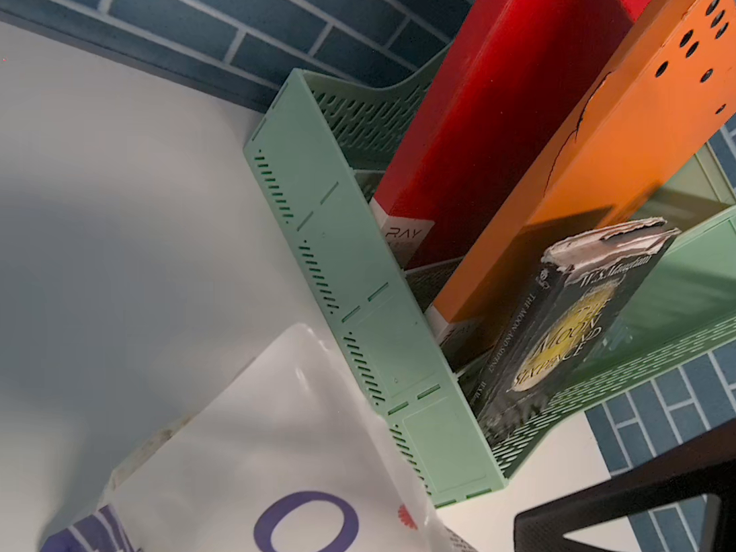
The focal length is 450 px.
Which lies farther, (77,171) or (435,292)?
(435,292)

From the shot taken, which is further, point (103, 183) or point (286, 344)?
point (103, 183)

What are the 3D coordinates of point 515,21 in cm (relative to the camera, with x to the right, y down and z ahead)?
(8.6, -13.2, 26.9)

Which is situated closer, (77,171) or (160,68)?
(77,171)

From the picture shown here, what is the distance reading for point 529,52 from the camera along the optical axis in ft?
0.949

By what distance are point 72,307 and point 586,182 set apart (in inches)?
12.19

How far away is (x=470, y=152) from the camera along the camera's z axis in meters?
0.329

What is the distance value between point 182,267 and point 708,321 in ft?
1.499

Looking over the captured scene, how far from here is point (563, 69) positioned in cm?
31.7

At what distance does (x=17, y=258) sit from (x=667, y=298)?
50.6 centimetres

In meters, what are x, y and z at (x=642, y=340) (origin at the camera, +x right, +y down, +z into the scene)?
(0.287, 0.063, 0.431)

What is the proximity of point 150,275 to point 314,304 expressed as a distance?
11.8 cm

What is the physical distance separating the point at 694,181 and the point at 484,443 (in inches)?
12.30

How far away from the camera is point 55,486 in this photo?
0.229 meters

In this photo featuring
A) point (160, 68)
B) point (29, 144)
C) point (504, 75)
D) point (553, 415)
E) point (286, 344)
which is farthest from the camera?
point (160, 68)

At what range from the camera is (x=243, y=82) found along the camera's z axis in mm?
453

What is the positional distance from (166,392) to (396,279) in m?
0.159

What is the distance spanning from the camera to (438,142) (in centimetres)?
30.5

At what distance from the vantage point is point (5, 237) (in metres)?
0.278

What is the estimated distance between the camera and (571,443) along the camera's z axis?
541 millimetres

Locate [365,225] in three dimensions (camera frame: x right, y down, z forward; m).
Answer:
(0.001, -0.031, 0.341)

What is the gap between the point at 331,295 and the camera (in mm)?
376

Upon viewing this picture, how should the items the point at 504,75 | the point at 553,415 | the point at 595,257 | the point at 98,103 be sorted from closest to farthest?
the point at 595,257 < the point at 504,75 < the point at 98,103 < the point at 553,415
